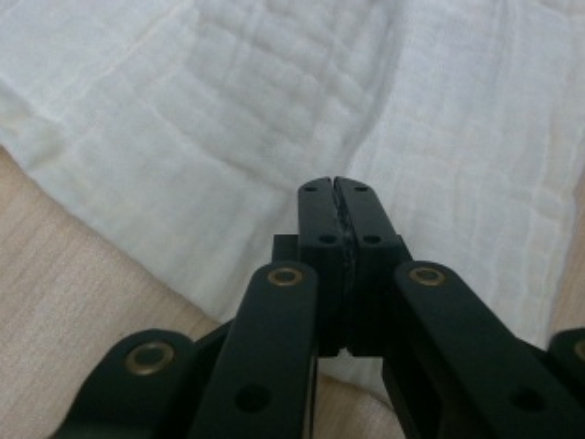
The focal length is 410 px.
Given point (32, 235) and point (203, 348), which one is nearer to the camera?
point (203, 348)

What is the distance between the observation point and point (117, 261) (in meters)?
0.107

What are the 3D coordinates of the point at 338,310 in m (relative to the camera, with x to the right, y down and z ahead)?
(0.009, 0.018, 0.078)

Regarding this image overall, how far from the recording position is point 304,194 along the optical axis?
0.097m

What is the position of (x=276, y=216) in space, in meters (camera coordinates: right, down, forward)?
(-0.004, -0.001, 0.112)

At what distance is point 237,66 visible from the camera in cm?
12.3

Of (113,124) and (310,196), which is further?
(113,124)

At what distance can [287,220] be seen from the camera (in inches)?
4.40

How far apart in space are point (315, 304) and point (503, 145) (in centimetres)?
8.9

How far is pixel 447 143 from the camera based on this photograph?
120mm

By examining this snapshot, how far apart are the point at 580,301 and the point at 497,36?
86 millimetres

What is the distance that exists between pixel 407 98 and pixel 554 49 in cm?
5.5

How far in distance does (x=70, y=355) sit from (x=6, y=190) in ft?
0.156

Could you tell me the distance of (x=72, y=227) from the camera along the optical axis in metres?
0.109

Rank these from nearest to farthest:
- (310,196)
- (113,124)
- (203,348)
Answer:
1. (203,348)
2. (310,196)
3. (113,124)

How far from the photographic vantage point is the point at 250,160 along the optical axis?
4.56 inches

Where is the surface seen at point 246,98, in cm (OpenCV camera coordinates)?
(-1.3, -3.6, 12.1)

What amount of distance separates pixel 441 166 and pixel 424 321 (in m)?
0.070

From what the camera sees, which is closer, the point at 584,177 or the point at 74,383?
the point at 74,383

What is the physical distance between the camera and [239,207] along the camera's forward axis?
0.368 ft

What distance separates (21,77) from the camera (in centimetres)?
11.9

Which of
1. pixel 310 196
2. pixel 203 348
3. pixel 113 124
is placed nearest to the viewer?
pixel 203 348

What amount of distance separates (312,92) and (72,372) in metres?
0.099
